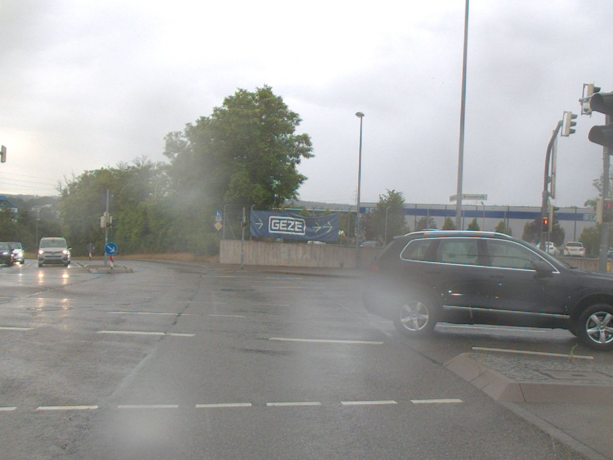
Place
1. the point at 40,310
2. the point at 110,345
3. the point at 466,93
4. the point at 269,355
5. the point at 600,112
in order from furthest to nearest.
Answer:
the point at 466,93 → the point at 40,310 → the point at 110,345 → the point at 269,355 → the point at 600,112

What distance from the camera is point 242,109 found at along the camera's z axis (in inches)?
1905

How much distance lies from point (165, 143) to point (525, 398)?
5284 cm

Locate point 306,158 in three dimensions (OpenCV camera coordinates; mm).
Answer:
(31, -4689, 50705)

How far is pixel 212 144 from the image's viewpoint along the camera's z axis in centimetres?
5055

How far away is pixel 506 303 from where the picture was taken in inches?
464

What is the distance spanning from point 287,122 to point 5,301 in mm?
37014

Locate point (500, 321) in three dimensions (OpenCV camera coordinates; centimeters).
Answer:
(313, 140, 1193)

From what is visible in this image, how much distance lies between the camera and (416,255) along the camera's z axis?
12477mm

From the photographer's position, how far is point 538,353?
10490 mm

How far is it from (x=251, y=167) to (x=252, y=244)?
6377 mm

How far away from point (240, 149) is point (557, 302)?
42.1 meters

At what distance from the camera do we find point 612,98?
649 cm

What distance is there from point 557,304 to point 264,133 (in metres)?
37.5

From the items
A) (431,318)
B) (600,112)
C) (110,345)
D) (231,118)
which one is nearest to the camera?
(600,112)

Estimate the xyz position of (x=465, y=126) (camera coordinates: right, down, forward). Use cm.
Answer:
(428, -265, 1994)

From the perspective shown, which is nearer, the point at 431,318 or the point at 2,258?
the point at 431,318

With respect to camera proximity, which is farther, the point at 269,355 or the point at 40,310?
the point at 40,310

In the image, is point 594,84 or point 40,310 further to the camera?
point 40,310

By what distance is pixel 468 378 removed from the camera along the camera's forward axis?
8276mm

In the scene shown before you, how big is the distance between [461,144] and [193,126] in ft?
143

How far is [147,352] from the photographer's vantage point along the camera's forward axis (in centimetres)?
997

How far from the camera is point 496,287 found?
38.8ft
